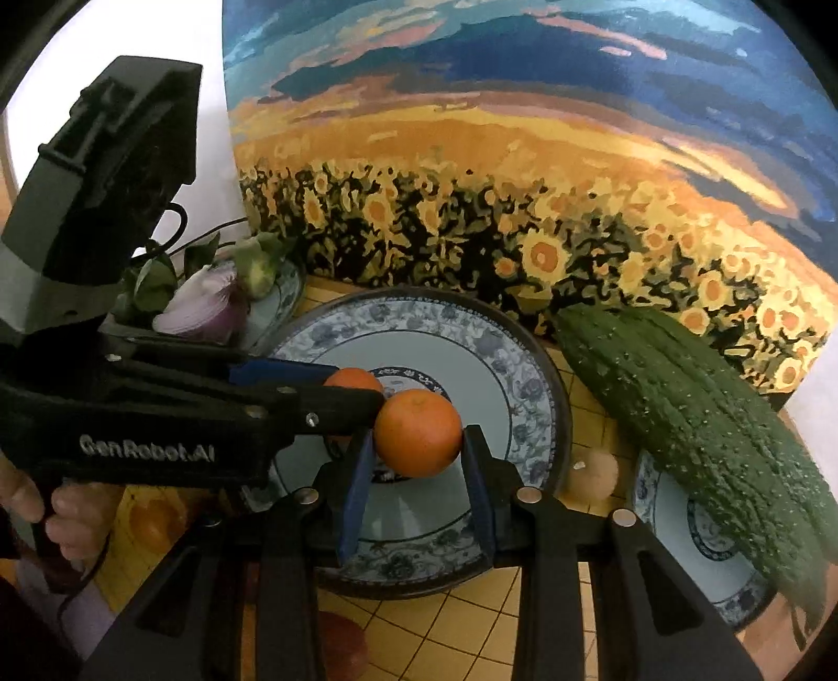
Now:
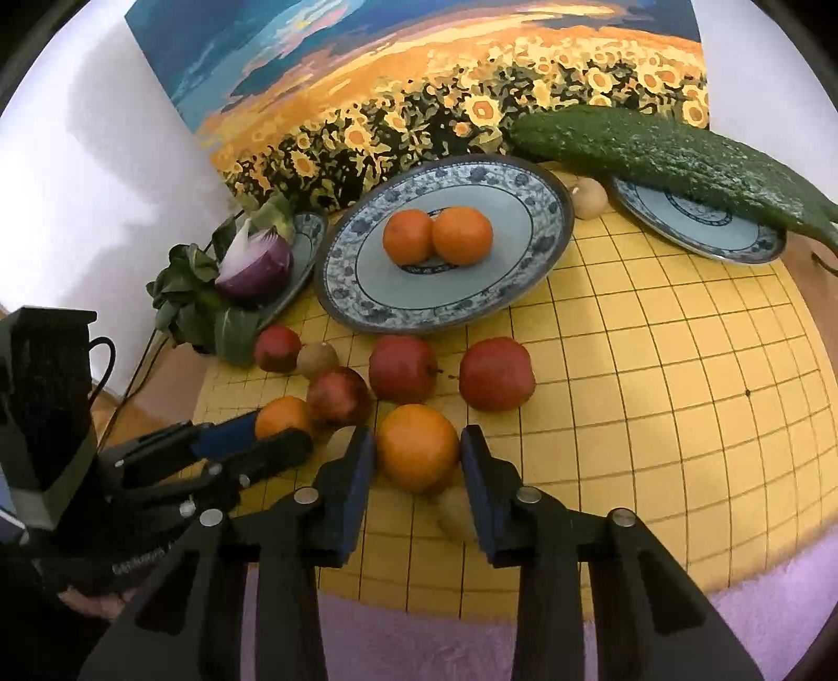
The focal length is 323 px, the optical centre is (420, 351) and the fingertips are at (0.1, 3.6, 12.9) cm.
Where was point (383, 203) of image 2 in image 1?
[364, 316]
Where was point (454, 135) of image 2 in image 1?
[492, 270]
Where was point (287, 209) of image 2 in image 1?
[277, 252]
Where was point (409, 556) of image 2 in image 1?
out of view
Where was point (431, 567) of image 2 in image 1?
out of view
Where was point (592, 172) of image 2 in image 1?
[622, 431]
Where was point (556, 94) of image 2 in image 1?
[650, 282]
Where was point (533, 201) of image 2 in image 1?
[524, 438]
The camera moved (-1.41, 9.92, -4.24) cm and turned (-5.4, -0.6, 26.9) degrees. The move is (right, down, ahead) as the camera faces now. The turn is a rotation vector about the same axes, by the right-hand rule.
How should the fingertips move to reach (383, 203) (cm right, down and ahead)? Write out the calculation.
Same point in image 1: (364, 316)
Lens distortion: too large to triangulate
Depth by eye: about 24.5 cm
Right of the camera: about -3.0 cm
Down from the camera: about -12.2 cm
From the fingertips = (right, down, depth) - fingertips = (-3.0, -12.2, 24.5) - (0.1, 3.6, 12.9) = (-3.1, -15.8, 11.6) cm
If I closed now, would that point be between the fingertips? no
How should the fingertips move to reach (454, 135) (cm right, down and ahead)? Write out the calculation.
Same point in image 1: (492, 270)
Lens distortion: too large to triangulate
Depth by eye: about 22.4 cm
Right of the camera: about 2.9 cm
Down from the camera: about -18.0 cm
From the fingertips = (right, down, depth) - fingertips = (2.9, -18.0, 22.4) - (0.1, 3.6, 12.9) = (2.8, -21.6, 9.5) cm
If I closed now, would that point be between the fingertips? no
